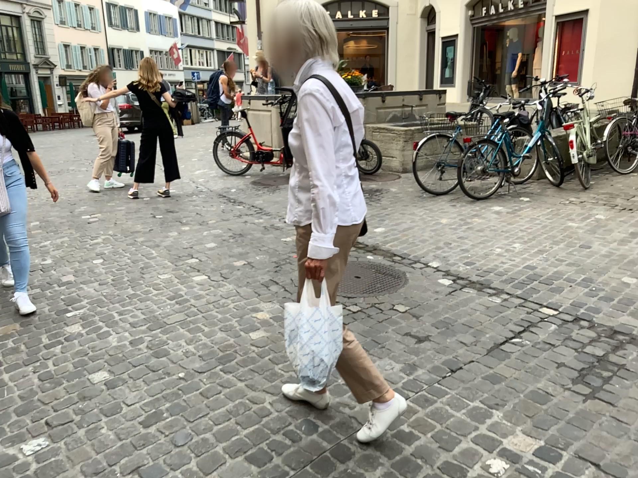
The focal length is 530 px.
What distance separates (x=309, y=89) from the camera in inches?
68.2

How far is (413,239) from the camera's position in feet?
15.3

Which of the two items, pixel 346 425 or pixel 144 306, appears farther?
pixel 144 306

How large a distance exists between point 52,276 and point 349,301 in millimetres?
2314

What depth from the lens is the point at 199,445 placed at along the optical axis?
209 cm

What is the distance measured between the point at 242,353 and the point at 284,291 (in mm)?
895

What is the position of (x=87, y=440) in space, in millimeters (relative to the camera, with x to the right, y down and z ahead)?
(-920, 819, 2166)

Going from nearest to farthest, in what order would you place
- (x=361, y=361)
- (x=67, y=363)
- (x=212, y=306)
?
(x=361, y=361) < (x=67, y=363) < (x=212, y=306)

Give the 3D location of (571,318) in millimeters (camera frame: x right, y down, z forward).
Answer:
(1510, 467, 3129)

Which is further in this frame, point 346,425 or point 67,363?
point 67,363

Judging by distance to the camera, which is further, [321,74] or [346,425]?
[346,425]

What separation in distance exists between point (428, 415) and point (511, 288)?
1.66 metres

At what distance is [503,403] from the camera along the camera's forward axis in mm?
2293

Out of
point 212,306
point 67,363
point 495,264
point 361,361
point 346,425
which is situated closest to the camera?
point 361,361

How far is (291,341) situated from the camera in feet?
5.88

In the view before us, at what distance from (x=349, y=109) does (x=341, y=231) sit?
1.38 ft

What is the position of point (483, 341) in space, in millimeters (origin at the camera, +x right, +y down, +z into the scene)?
(914, 548, 2867)

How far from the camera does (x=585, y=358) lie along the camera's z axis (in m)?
2.68

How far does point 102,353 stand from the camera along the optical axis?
2.85m

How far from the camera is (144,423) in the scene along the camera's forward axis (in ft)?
7.39

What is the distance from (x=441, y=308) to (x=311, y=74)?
1.99 meters

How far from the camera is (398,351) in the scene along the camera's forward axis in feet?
9.09

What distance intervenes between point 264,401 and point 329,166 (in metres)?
1.16
